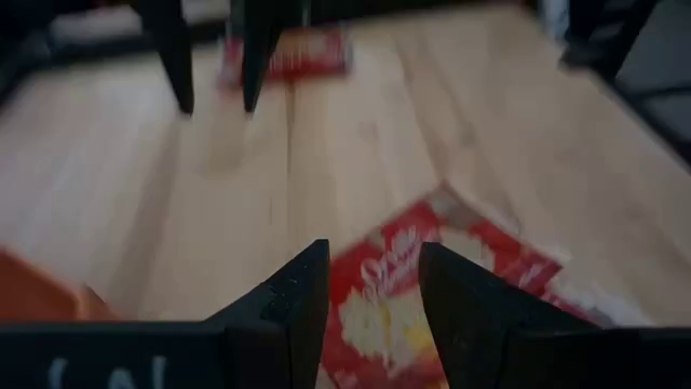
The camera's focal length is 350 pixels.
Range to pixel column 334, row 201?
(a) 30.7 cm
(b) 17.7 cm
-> a
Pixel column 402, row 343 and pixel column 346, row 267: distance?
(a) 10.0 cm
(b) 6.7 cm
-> b
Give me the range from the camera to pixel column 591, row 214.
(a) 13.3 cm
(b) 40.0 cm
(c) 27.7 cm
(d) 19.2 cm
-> c
